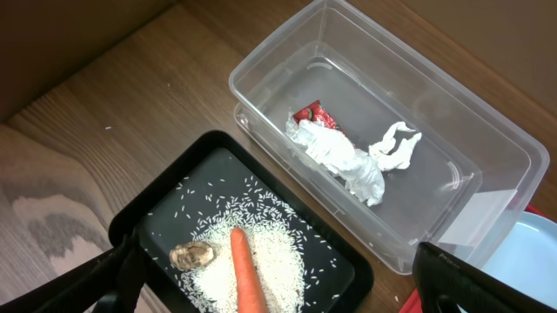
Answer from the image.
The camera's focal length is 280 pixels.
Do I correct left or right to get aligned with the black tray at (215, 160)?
Left

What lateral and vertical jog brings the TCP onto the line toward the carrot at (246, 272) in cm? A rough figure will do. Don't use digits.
Left by four centimetres; down by nineteen centimetres

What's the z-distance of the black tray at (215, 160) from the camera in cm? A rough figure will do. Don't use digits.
Thirty-nine centimetres

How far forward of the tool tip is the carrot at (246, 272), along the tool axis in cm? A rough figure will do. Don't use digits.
Sixteen centimetres

